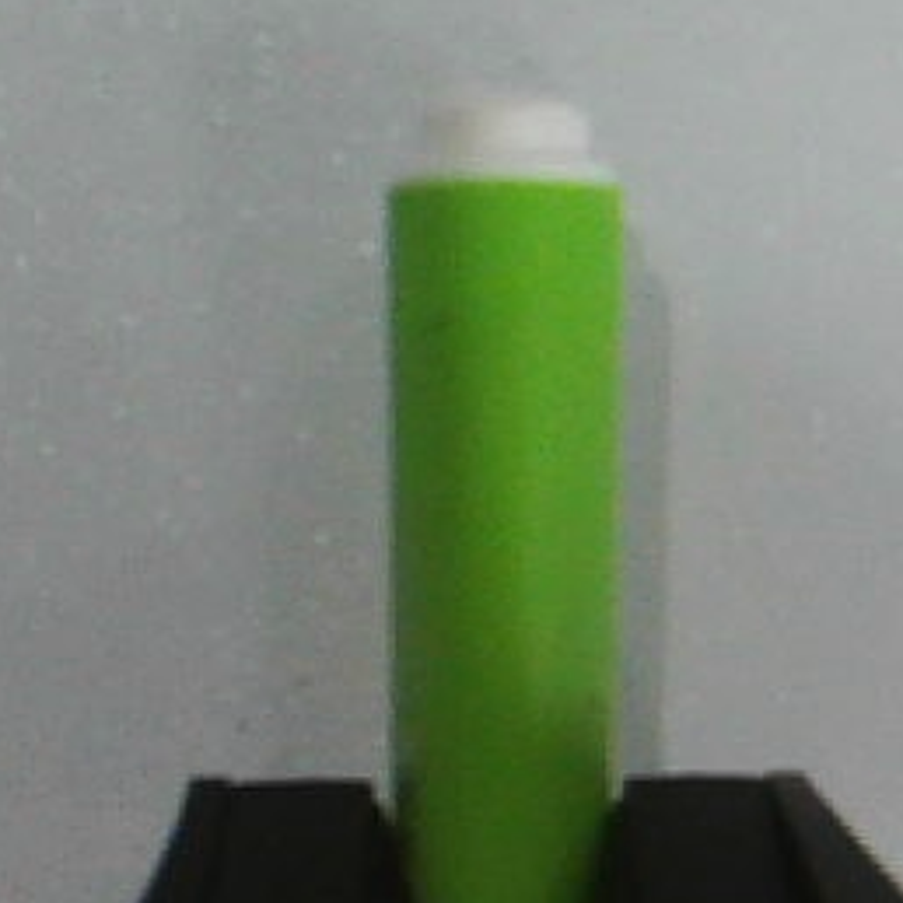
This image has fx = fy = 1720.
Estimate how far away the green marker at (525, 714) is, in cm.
10.5
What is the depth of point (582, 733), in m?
0.107
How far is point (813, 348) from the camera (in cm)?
12.3
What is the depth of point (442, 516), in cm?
10.4
